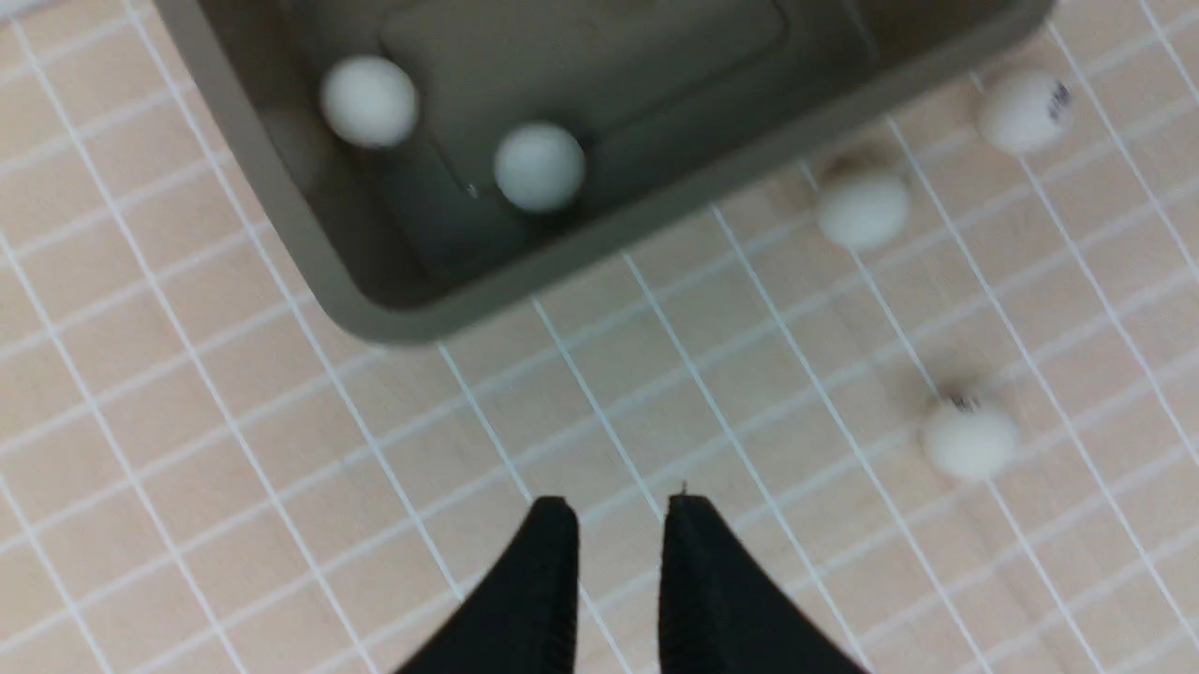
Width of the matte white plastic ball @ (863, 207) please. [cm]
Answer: 4.1 centimeters
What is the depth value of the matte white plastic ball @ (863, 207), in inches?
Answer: 14.5 inches
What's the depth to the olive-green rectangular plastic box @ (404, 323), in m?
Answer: 0.293 meters
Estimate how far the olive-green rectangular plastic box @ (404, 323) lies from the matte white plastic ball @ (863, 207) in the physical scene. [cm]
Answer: 20.4 centimeters
